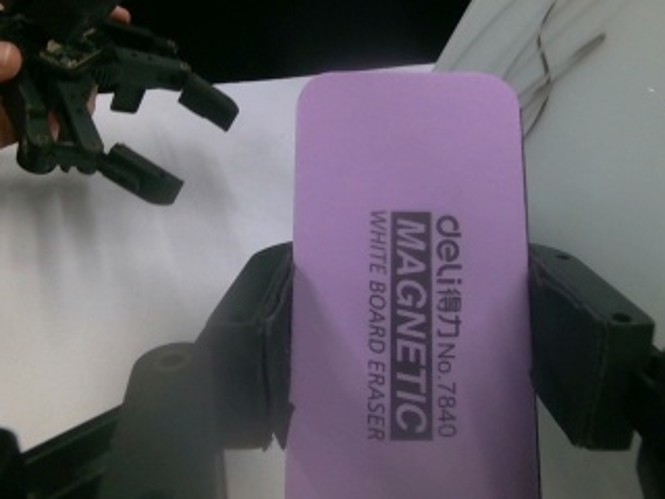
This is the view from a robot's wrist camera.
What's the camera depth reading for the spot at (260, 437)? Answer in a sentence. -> It's 7.8 cm away.
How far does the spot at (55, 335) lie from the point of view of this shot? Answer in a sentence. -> I'd say 26.9 cm.
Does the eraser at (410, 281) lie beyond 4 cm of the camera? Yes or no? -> Yes
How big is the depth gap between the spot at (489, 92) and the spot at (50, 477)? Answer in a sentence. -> It's 2.7 cm farther away.
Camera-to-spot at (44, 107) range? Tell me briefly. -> Maybe 24.9 cm.
